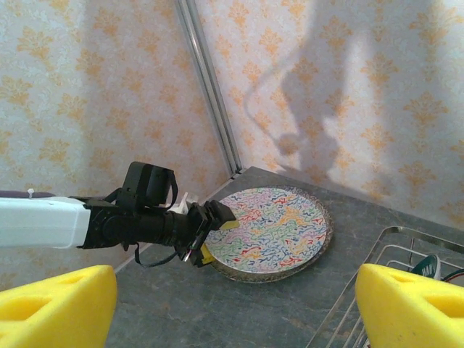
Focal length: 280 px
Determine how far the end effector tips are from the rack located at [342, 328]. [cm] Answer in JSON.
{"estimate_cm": 41.0}

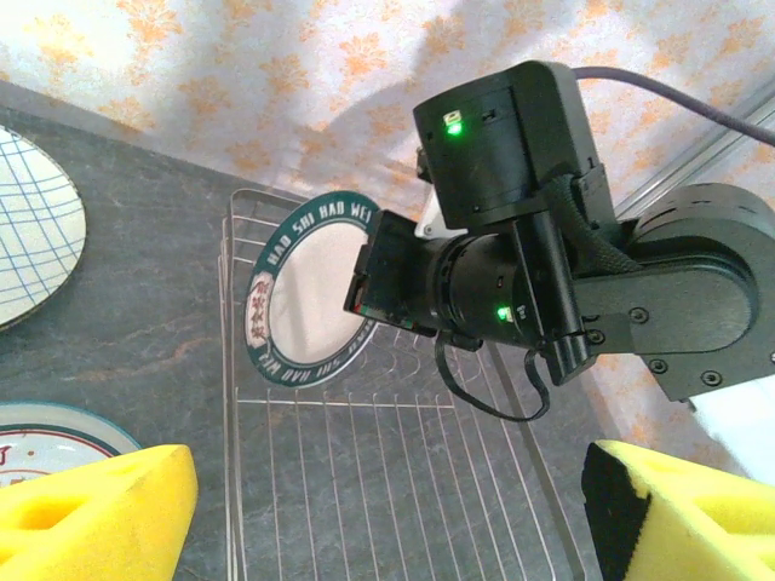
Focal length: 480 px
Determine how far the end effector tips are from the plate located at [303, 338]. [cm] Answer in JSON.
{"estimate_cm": 32.5}

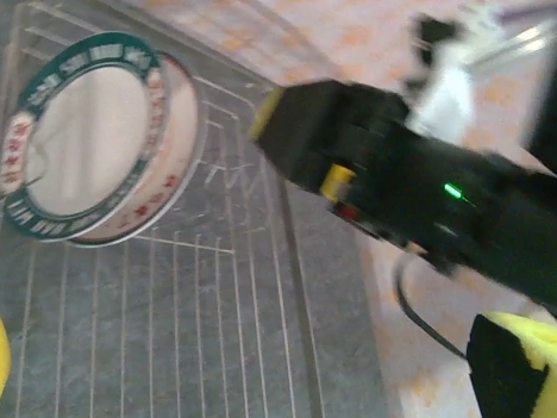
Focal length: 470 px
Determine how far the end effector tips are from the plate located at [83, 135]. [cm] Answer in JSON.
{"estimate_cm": 32.4}

